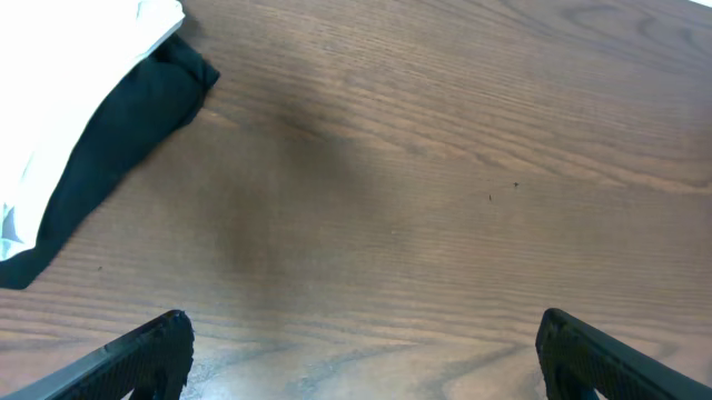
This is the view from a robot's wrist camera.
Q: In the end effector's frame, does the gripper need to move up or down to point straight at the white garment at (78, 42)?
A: It's up in the gripper's frame.
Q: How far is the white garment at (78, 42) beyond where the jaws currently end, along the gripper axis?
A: 18.0 centimeters from the fingertips.
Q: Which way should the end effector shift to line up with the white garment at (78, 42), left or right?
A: I'd say left.
